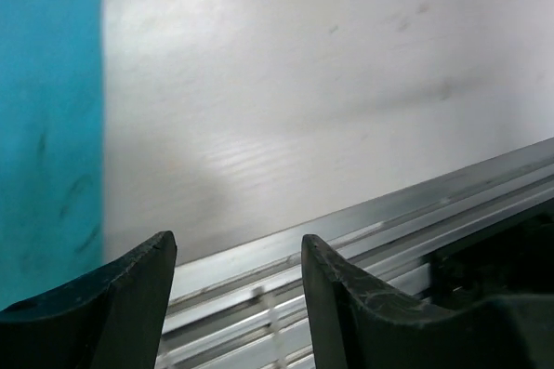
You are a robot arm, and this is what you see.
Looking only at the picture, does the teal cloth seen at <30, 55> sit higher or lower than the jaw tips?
The teal cloth seen at <30, 55> is higher in the picture.
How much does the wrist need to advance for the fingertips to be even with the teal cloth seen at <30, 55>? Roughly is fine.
Depth-wise, along the approach, the teal cloth seen at <30, 55> lies in front of the fingers by 6 cm.
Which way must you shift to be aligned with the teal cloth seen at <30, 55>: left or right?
The lateral correction needed for the teal cloth seen at <30, 55> is to the left.
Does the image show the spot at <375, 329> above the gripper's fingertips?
No.
